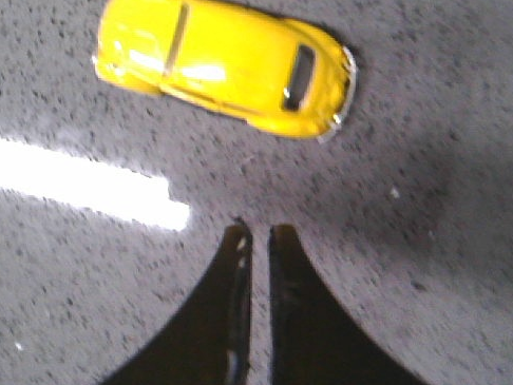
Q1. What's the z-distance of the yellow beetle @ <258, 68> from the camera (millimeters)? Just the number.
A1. 190

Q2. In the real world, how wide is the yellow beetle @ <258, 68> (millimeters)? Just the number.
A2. 41

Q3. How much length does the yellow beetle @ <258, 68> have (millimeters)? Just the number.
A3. 107

